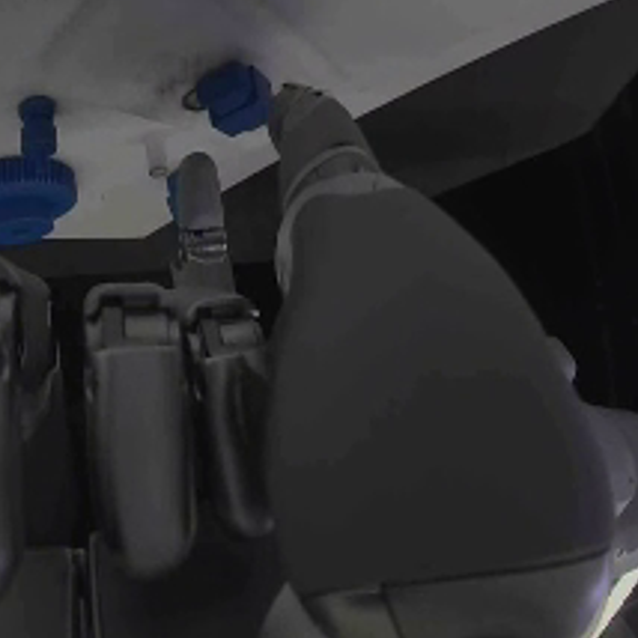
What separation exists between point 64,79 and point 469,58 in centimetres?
18.9

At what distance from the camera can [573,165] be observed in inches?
42.41

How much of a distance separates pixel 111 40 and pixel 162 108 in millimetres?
43

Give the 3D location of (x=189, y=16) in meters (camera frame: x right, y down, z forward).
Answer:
(-0.038, -0.072, 0.101)

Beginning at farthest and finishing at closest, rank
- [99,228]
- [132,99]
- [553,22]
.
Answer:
[99,228], [553,22], [132,99]

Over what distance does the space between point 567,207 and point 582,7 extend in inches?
44.64

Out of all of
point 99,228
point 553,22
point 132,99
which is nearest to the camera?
point 132,99

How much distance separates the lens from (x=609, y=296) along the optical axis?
1.023 metres

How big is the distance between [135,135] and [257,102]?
6.8 cm

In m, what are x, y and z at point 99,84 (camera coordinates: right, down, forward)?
(-0.074, -0.061, 0.112)

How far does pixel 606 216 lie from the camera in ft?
3.348

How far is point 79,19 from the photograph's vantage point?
0.086m

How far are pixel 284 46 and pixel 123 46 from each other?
2.26 inches

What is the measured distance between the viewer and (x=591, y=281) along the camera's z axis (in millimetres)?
1051

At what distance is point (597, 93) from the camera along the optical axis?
320 millimetres

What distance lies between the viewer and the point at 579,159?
1065 mm

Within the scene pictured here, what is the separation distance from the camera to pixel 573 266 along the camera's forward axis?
107.8cm

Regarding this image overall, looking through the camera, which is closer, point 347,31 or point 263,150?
point 347,31

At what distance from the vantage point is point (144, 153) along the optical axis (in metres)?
0.180

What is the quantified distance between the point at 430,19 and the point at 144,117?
0.391 feet

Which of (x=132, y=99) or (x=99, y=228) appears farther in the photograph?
(x=99, y=228)

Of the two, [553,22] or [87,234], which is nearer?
[553,22]

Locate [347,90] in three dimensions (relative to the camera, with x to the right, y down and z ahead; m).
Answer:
(0.014, -0.087, 0.179)
